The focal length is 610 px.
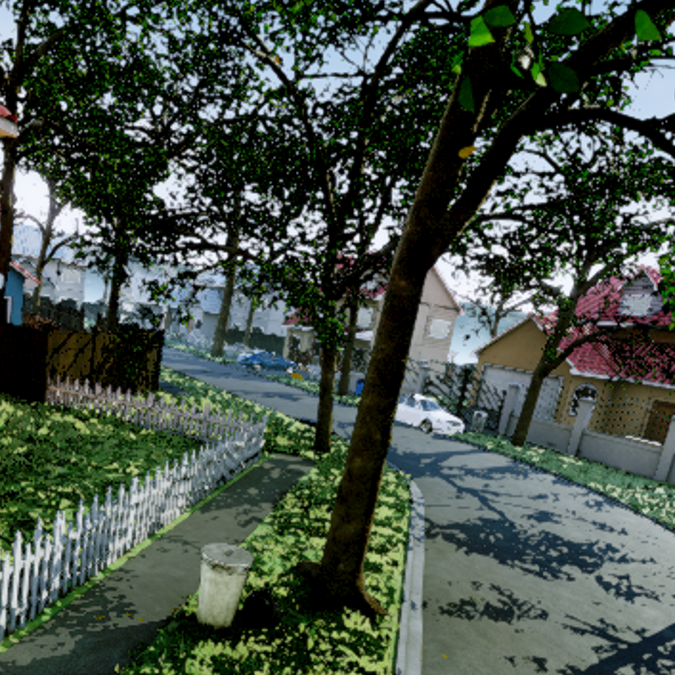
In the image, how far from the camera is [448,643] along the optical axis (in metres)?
8.19

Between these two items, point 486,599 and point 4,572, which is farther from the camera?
point 486,599

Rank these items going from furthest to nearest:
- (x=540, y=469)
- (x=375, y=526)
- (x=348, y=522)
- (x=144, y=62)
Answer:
(x=540, y=469)
(x=144, y=62)
(x=375, y=526)
(x=348, y=522)

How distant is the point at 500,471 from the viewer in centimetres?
2173

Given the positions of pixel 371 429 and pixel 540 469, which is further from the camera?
pixel 540 469

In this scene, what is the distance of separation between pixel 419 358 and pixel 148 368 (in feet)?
93.5

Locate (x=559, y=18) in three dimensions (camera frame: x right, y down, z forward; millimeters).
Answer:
(704, -1023, 2393)

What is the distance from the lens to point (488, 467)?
72.4ft

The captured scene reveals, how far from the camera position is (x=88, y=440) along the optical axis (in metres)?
14.3

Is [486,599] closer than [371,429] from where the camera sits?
No

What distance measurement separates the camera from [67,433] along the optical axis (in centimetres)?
1433

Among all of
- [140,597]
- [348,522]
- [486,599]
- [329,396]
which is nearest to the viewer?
[140,597]

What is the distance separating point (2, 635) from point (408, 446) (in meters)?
18.9

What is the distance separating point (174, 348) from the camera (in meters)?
53.7

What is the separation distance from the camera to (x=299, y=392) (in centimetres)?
3526

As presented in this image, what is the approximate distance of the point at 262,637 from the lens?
23.1 ft

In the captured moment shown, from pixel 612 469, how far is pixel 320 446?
1327cm

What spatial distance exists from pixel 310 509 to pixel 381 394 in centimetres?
569

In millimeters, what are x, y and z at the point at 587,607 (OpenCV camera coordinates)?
(4209, 4647, 10576)

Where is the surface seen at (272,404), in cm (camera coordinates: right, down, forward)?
(-314, 329, 2869)

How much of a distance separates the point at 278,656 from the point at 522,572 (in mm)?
6555

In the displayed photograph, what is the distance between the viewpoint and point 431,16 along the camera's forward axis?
976 centimetres

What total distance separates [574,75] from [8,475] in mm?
11272
